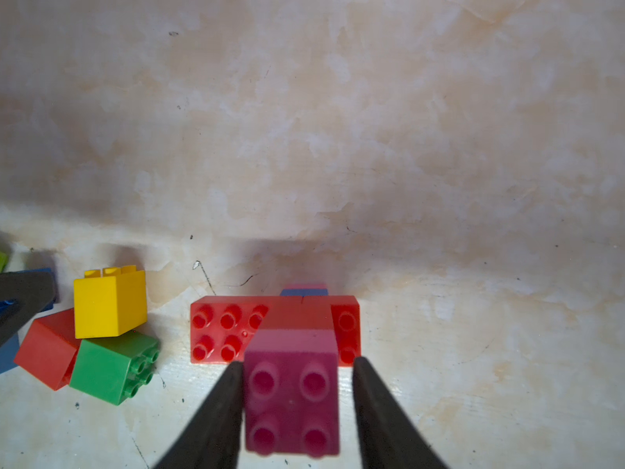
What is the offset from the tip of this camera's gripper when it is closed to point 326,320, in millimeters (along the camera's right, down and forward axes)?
(11, -11, 25)

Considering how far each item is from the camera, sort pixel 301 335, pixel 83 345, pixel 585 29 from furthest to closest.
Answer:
pixel 585 29
pixel 83 345
pixel 301 335

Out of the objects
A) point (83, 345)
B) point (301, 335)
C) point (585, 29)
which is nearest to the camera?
point (301, 335)

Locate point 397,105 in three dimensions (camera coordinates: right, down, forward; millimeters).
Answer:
(65, -93, 204)

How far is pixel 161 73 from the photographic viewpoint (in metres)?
0.207

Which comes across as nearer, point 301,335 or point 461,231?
point 301,335

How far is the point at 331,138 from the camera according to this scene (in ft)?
0.670

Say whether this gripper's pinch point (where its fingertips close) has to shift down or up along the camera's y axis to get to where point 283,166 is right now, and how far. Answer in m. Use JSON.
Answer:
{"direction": "up", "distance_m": 0.098}

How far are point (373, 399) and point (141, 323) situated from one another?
0.644ft

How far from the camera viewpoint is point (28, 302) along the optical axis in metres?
0.123

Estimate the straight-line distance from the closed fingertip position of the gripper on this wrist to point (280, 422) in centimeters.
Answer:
1.5

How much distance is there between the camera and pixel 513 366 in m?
0.201

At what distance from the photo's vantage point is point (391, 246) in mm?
203

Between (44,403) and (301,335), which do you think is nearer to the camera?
(301,335)

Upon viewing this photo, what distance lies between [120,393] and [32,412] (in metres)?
0.112

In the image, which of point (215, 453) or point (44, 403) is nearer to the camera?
point (215, 453)

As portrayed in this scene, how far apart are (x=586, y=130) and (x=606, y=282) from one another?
0.336ft

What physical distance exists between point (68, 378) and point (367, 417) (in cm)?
21.8

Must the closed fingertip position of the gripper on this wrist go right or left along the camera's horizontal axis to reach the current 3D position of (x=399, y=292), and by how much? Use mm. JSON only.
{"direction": "right", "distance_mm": 69}

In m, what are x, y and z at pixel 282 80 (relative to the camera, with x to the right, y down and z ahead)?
(-0.024, -0.115, 0.205)

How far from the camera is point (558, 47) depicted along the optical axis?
0.662 feet

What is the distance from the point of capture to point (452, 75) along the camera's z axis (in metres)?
0.203

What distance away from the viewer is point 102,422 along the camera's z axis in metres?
0.206

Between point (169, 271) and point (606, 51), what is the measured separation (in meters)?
0.364

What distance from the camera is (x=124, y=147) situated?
0.680ft

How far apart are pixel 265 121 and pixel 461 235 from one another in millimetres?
170

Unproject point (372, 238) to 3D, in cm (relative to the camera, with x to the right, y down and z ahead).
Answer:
(4.5, 0.2, 20.3)
